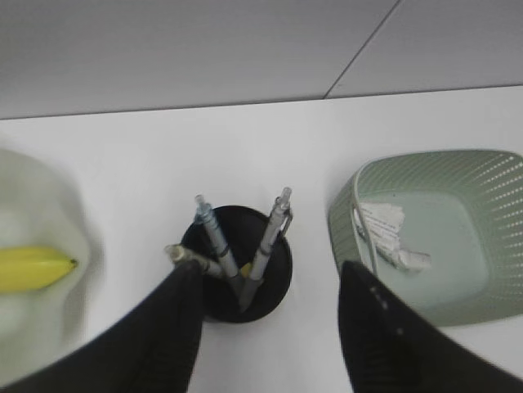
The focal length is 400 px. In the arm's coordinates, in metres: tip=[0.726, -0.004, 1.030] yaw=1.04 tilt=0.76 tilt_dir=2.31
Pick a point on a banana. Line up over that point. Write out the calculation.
Banana: pixel (28, 268)
Spot straight below the gripper: (182, 314)
Offset right in the image ~ -0.119 m
Offset up in the image ~ 0.029 m
Image right, in the arm's axes = (cos(yaw), sin(yaw)) = (cos(1.04), sin(1.04)) = (0.506, 0.862)
Image up, in the arm's axes = (-sin(yaw), cos(yaw)) = (-0.862, 0.506)
Move = offset right * image right + offset up * image up = -0.119 * (0.506, 0.862) + 0.029 * (-0.862, 0.506) = (-0.085, -0.088) m
Target = tip + move = (0.726, -0.004) + (-0.085, -0.088) = (0.641, -0.092) m
Distance to move = sqrt((-0.085)**2 + (-0.088)**2) = 0.122 m
Lined up before moving (within 0.02 m)? 0.122 >= 0.02, so no
